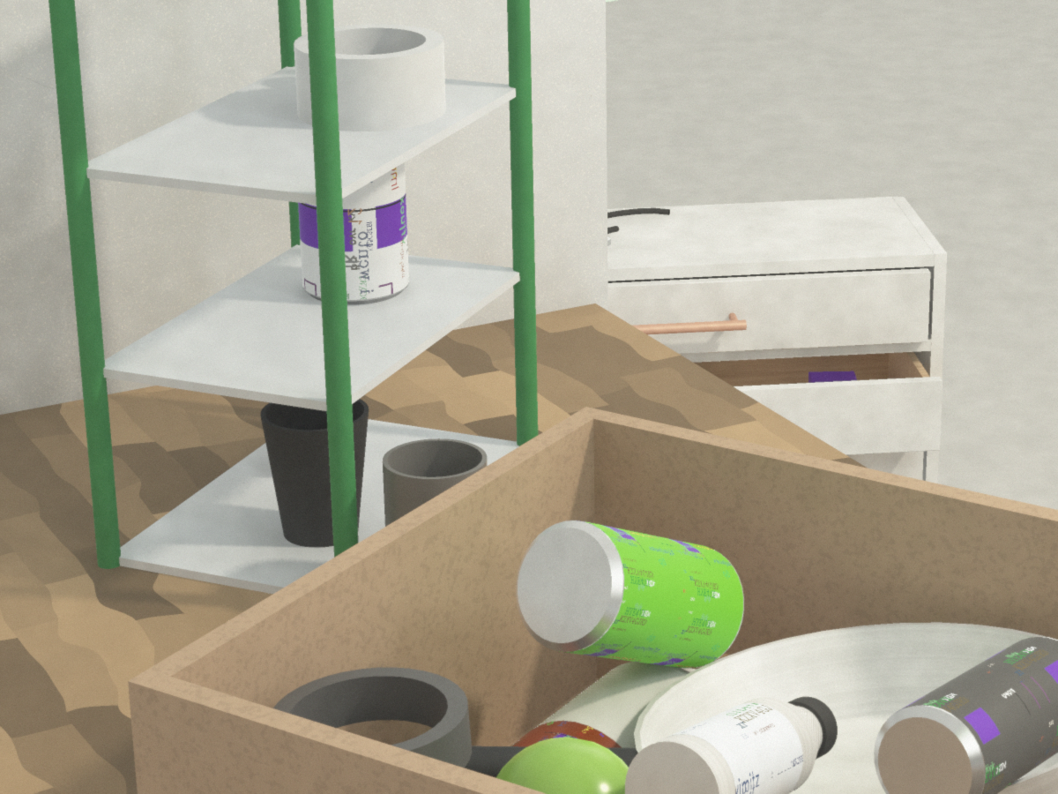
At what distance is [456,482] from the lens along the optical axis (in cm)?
160.1

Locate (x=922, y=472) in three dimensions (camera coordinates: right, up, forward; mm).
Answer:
(440, -84, 2904)

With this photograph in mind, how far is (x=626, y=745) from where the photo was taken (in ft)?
4.297

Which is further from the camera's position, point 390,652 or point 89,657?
point 89,657

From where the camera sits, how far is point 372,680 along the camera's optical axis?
126.7cm

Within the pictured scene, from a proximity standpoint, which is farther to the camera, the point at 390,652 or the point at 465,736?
the point at 390,652

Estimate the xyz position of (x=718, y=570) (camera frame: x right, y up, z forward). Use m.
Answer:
(0.099, -0.091, 1.361)

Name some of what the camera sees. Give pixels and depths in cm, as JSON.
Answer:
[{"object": "bottle", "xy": [739, 751], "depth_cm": 113.7}]

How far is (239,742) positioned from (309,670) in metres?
0.129

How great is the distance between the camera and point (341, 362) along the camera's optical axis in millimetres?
1586

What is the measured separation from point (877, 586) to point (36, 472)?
2.332ft

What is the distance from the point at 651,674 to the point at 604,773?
19.2cm

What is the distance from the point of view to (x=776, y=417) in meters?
1.944

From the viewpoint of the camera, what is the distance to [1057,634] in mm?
1367

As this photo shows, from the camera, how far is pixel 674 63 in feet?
18.698

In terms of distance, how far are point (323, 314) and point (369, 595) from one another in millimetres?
295

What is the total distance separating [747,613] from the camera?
1.475m

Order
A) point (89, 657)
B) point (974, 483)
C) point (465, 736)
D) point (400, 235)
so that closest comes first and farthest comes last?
point (465, 736)
point (89, 657)
point (400, 235)
point (974, 483)
